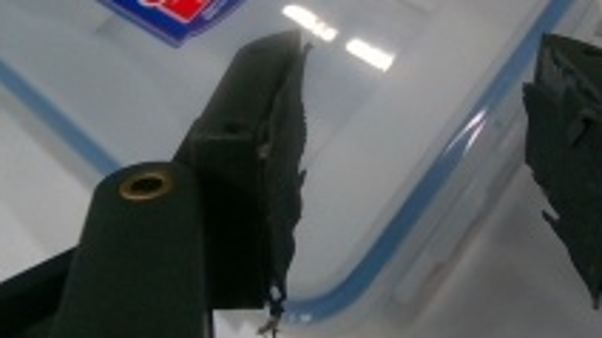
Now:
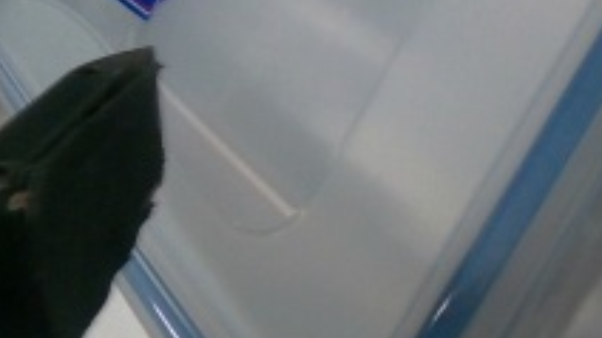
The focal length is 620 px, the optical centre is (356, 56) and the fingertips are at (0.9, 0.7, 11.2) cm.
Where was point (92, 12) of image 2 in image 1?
[117, 38]
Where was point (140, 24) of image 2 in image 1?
[170, 51]
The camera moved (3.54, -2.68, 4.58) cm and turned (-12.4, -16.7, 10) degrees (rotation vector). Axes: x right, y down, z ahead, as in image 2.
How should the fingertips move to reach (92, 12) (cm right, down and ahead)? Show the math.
In image 1: (117, 38)
Lens distortion: small
Without the rotation = (117, 38) rotated by (12.4, 16.7, -10) degrees = (294, -69)
Disparity in x = 294 - 92 = 202 px
Pixels from centre = 294 - 356 = -62 px
Depth = (focal length × move right - pixels from centre × move ahead) / disparity = (620 × 3.54 - (-62) × 4.58) / 202 = (2194.8 - (-283.96)) / 202 = 2478.76 / 202 = 12.3 cm
Right of the camera = (x - centre x) × depth / focal length = (92 - 356) × 12.3 / 620 = -5.2 cm
Down from the camera = (y - centre y) × depth / focal length = (12 - 56) × 12.3 / 620 = -0.9 cm
From the fingertips = (right, down, depth) - fingertips = (-5.2, -0.9, 12.3) - (0.9, 0.7, 11.2) = (-6.1, -1.6, 1.1) cm
If I closed now, would that point be between the fingertips? no
